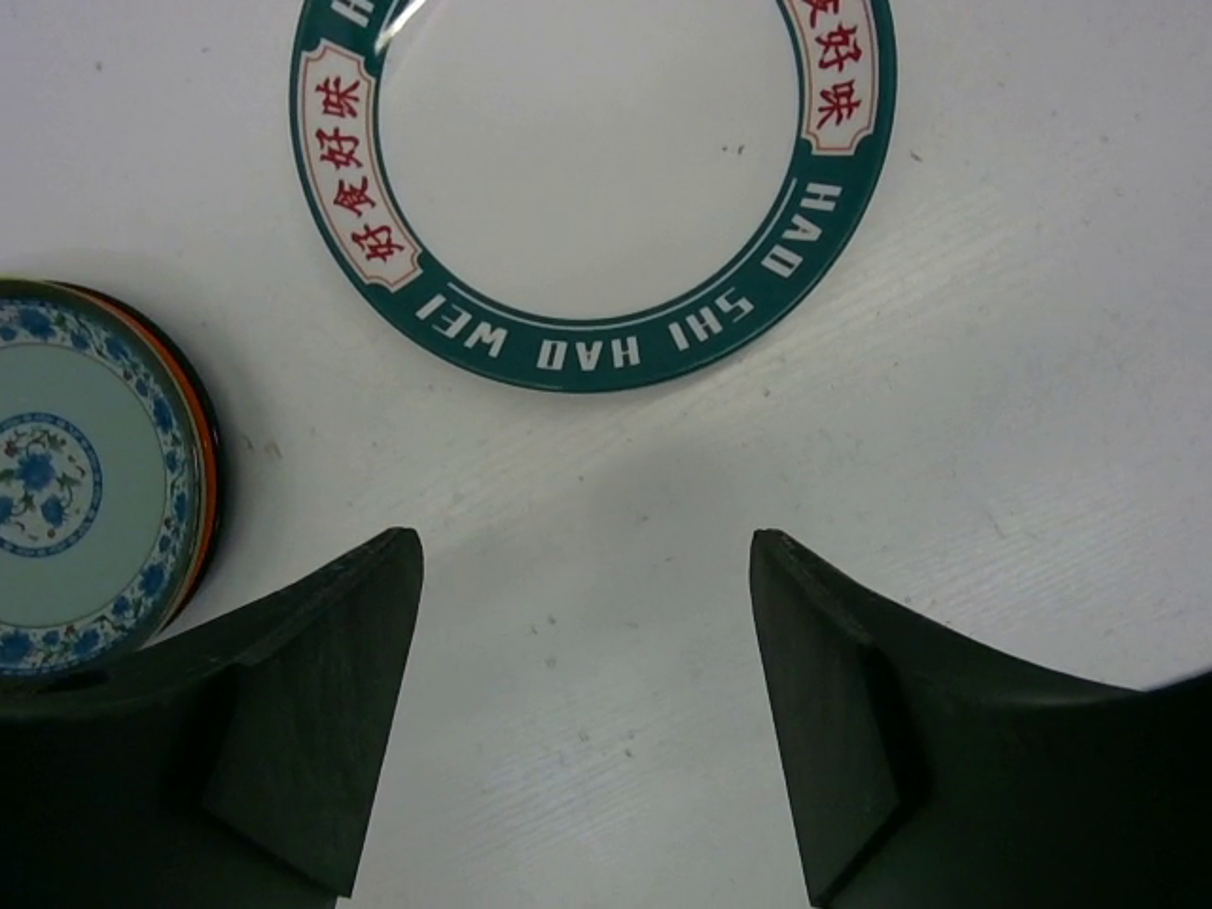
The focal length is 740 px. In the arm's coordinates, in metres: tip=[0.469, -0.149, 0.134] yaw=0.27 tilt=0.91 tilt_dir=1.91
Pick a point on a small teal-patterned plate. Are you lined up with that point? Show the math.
Small teal-patterned plate: at (99, 444)
Where the gripper would land, going straight down: (626, 515)
Offset right in the picture ~ -0.191 m
Offset up in the picture ~ 0.027 m
Picture right, in the arm's axes = (cos(yaw), sin(yaw)) = (cos(0.27), sin(0.27)) = (0.964, 0.267)
Picture up, in the arm's axes = (-sin(yaw), cos(yaw)) = (-0.267, 0.964)
Move = offset right * picture right + offset up * picture up = -0.191 * (0.964, 0.267) + 0.027 * (-0.267, 0.964) = (-0.191, -0.025) m
New position = tip + move = (0.469, -0.149) + (-0.191, -0.025) = (0.278, -0.174) m
Length of the move = sqrt((-0.191)**2 + (-0.025)**2) = 0.193 m
Lined up (within 0.02 m)? 0.193 >= 0.02, so no
